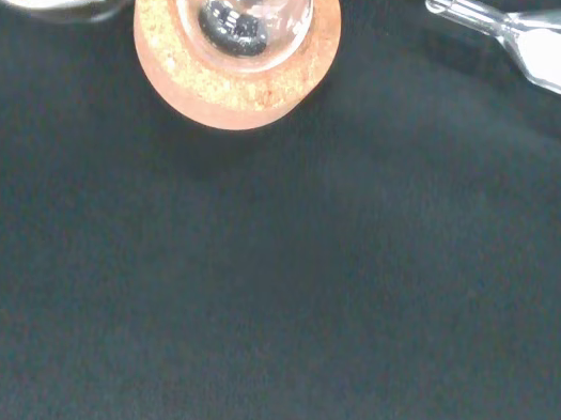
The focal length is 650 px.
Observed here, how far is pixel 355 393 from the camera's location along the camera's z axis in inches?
10.68

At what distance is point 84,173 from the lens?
252 mm

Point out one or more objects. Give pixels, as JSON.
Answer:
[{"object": "small clear round-bottom glass flask", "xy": [246, 12]}]

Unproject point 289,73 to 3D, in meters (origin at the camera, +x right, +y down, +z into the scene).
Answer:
(0.003, -0.052, 0.250)

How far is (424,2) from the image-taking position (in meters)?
0.30

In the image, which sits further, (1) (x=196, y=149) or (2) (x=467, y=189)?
(2) (x=467, y=189)

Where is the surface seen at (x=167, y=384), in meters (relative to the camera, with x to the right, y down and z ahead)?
(-0.044, 0.067, 0.251)

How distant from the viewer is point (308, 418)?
0.26 m

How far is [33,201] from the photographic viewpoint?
24.6cm

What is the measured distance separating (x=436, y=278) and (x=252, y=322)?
0.279 feet

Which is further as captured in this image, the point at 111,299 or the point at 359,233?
the point at 359,233

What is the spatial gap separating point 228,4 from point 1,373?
0.16 m

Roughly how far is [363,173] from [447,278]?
0.196ft

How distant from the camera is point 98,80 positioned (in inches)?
10.16

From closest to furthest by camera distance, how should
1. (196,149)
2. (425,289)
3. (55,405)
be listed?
(55,405), (196,149), (425,289)

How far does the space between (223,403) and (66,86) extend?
0.454ft

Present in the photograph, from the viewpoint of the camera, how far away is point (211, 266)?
261 mm

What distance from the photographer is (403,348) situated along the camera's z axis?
0.917ft
